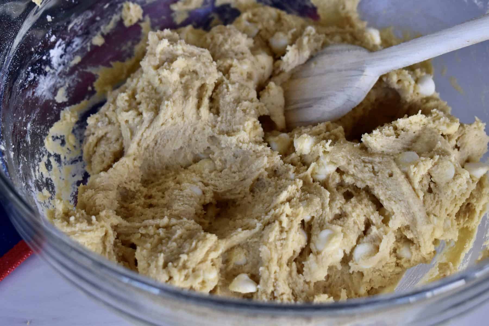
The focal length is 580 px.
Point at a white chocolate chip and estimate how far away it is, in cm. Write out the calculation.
Pixel: (243, 284)
Edges: (231, 283), (257, 286)
Size in pixels = sqrt((257 - 231)**2 + (286 - 283)**2) = 26 px
Real size ~ 1.1 cm
Distance = focal length * real size / size in pixels = 580 * 1.1 / 26 = 24.5 cm
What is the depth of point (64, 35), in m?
0.307
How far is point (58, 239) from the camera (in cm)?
21.0
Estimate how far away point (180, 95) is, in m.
0.284
